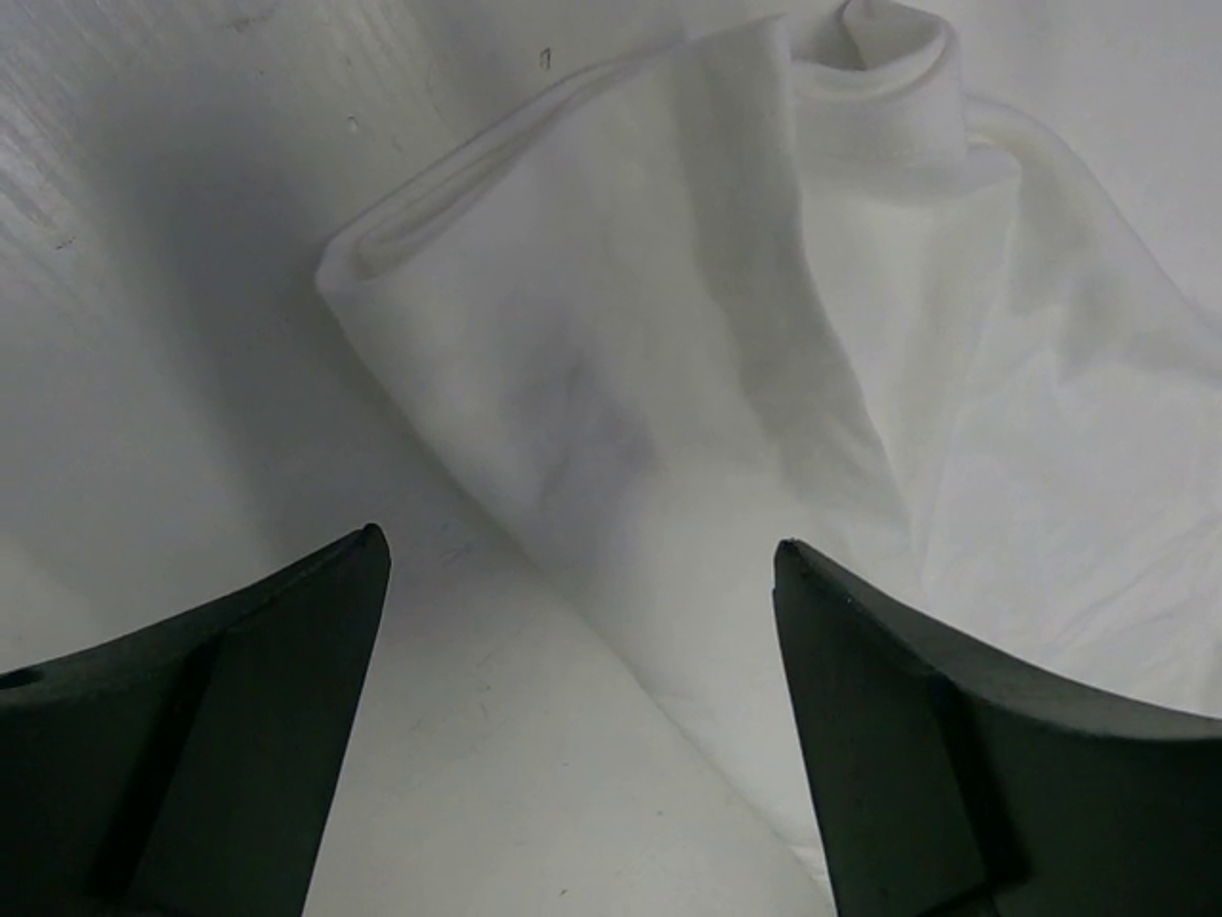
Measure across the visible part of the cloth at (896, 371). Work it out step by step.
True size ≈ 19.4 cm
Edge pixels: (597, 627), (1102, 195)
Size in pixels = √((1102 - 597)² + (627 - 195)²) = 665 px
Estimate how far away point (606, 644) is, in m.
0.231
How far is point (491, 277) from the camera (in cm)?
16.0
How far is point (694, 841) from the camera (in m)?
0.313
